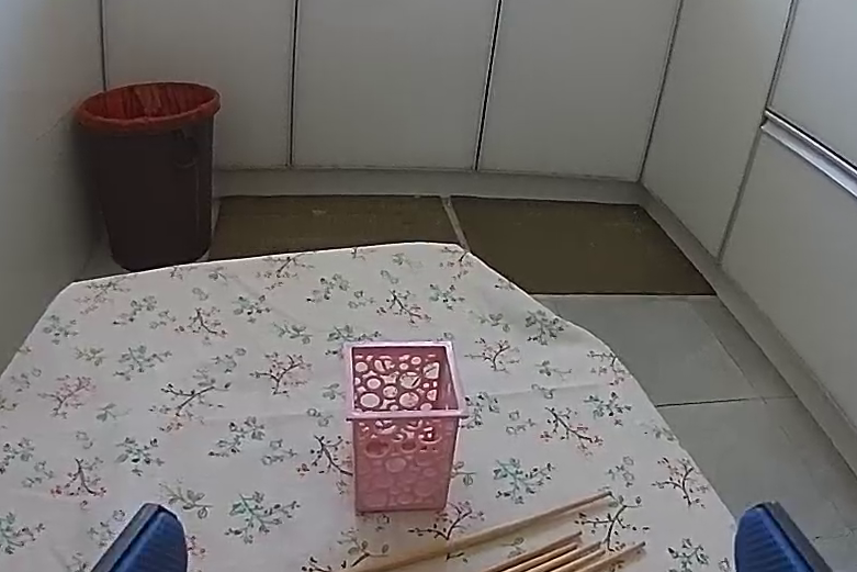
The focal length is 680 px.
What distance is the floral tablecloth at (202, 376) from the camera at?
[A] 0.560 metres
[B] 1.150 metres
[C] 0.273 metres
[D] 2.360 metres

[A] 0.560 metres

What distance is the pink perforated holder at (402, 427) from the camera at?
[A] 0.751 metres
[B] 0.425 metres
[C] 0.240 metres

[B] 0.425 metres

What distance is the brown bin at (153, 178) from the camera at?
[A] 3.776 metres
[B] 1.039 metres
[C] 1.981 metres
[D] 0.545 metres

[B] 1.039 metres

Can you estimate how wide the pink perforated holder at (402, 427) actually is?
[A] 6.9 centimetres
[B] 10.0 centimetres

[A] 6.9 centimetres

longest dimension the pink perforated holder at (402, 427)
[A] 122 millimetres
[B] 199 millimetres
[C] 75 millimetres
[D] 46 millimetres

[A] 122 millimetres

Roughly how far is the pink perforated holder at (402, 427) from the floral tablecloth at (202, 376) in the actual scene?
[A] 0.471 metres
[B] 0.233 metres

[B] 0.233 metres

